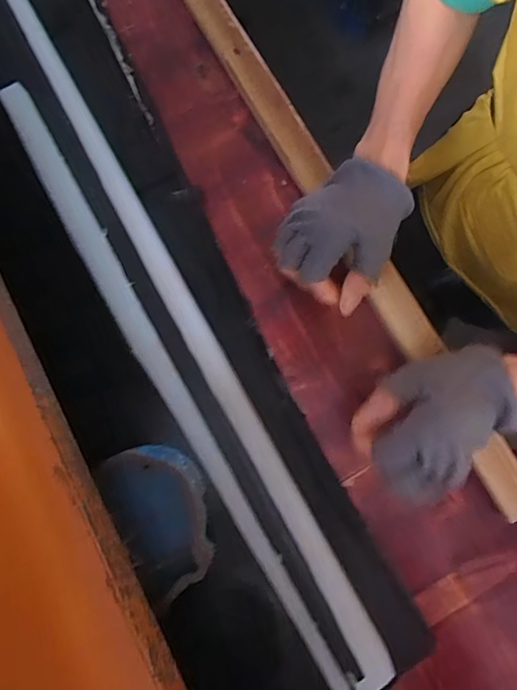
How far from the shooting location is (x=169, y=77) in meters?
0.428

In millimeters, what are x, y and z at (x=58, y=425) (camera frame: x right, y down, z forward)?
(-119, 44, 286)

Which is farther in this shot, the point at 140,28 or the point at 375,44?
the point at 375,44

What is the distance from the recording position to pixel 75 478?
0.917 ft

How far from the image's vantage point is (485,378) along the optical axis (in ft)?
1.004

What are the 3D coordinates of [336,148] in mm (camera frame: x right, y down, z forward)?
(273, -689, 1409)

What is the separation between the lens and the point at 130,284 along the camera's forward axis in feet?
1.194

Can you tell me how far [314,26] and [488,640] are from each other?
1.375m

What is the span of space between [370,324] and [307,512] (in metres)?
0.168

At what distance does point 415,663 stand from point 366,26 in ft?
4.858

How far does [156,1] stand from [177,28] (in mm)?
46

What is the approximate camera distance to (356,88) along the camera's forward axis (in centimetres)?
132.3

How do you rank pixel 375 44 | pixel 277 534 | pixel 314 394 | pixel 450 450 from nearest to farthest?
pixel 450 450, pixel 277 534, pixel 314 394, pixel 375 44

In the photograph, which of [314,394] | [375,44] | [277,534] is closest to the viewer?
[277,534]

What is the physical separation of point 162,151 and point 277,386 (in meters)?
0.253

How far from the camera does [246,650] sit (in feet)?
1.112

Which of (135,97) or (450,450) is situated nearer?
(450,450)

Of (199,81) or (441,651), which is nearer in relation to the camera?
(441,651)

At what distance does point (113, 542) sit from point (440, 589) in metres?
0.274

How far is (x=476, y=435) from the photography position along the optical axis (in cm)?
31.2

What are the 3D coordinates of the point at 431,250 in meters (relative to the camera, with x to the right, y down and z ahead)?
(0.286, -0.163, 0.687)

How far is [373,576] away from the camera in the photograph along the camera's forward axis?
0.389m

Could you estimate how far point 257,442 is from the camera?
0.376 m
